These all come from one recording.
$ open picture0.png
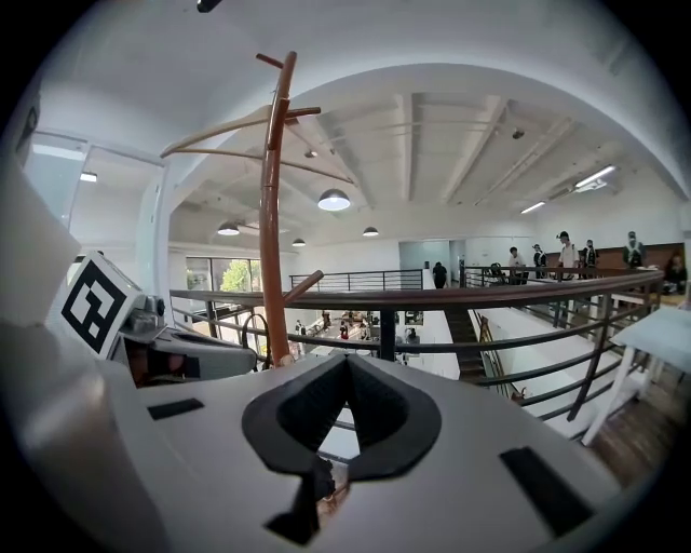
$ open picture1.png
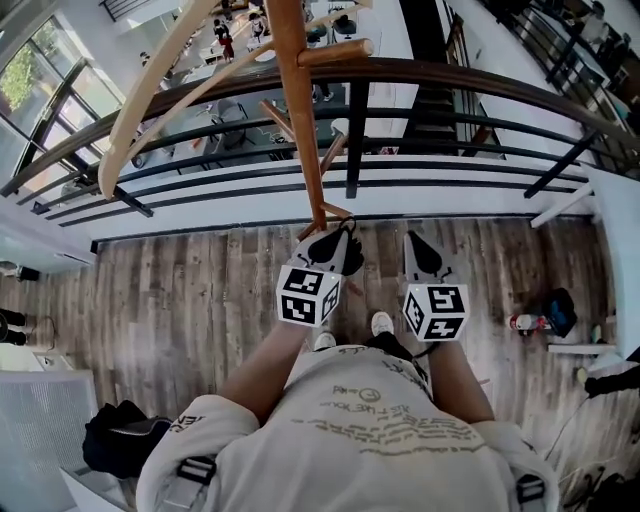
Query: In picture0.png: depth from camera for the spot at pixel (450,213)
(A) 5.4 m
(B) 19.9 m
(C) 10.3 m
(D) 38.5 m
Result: A
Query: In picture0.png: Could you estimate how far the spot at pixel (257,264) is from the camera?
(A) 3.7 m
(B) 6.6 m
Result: B
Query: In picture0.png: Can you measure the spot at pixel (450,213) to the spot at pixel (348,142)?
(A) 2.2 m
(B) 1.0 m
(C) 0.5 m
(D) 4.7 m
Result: D
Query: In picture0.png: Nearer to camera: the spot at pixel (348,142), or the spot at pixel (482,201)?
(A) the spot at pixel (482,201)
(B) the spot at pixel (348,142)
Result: B
